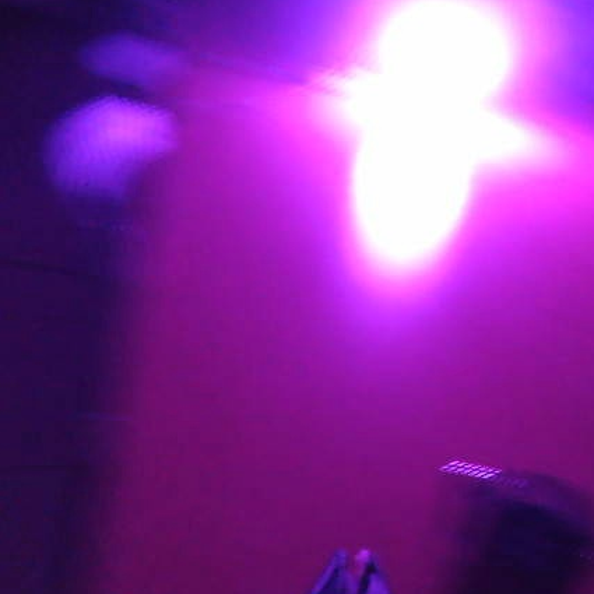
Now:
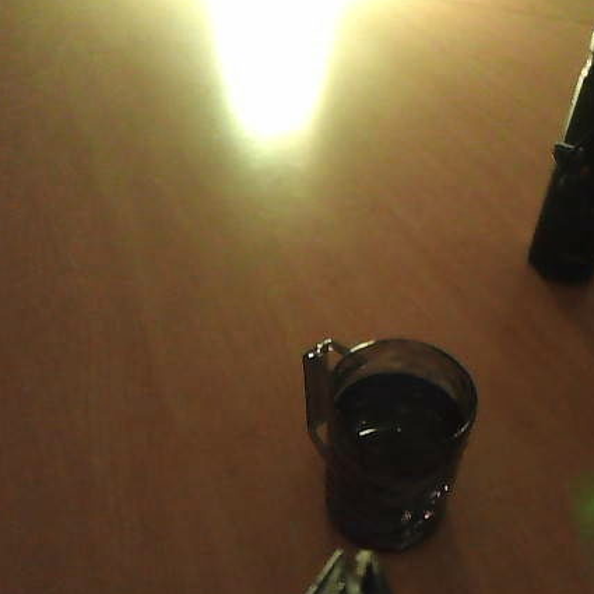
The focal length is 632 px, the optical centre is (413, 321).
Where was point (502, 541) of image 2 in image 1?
out of view
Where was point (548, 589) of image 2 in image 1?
out of view
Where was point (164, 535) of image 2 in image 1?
out of view
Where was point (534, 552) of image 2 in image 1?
out of view
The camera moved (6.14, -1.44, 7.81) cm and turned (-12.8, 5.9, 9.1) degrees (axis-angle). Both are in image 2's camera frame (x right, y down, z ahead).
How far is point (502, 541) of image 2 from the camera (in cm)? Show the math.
In image 1: out of view, so can't triangulate
Estimated depth: about 37.3 cm
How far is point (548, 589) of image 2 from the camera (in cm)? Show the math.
In image 1: out of view, so can't triangulate
Estimated depth: about 35.5 cm
